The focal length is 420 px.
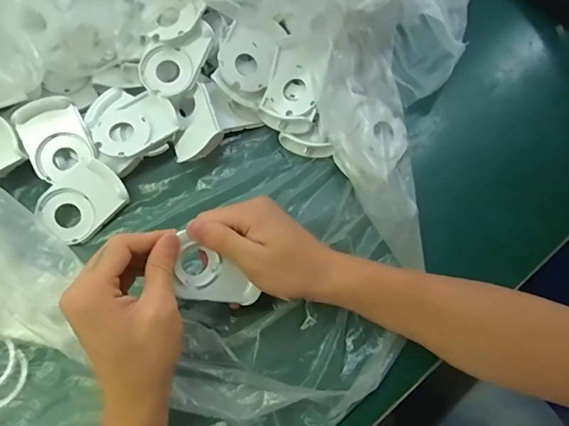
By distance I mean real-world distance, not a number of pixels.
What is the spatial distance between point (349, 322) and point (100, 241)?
0.243 metres

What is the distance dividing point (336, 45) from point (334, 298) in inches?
9.24

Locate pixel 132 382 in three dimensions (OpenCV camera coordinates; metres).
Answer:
(-0.096, 0.107, 0.265)

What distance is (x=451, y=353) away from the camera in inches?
12.58

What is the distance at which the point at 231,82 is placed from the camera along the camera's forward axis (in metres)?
0.414

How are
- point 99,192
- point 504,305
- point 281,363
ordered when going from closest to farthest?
point 504,305 < point 281,363 < point 99,192

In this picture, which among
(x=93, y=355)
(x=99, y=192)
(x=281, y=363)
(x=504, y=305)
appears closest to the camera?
(x=93, y=355)

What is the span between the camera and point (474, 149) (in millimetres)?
443

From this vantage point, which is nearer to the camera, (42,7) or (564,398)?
(564,398)

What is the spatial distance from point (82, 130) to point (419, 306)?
34.9 cm

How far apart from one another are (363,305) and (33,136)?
1.138 feet

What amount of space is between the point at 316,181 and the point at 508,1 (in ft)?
1.112

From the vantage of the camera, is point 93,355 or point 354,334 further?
point 354,334

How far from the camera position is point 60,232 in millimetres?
397

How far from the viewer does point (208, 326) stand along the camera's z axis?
0.355 m

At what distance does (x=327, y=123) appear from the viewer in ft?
1.280

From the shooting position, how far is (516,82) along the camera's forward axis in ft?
1.520

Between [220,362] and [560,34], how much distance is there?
503 mm

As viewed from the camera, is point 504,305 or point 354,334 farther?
point 354,334

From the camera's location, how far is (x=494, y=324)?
0.300m

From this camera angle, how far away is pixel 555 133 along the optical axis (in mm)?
451

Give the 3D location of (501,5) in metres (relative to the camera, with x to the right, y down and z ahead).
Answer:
(0.260, -0.250, 0.505)

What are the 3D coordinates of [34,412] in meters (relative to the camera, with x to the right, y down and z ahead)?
(-0.194, 0.155, 0.326)
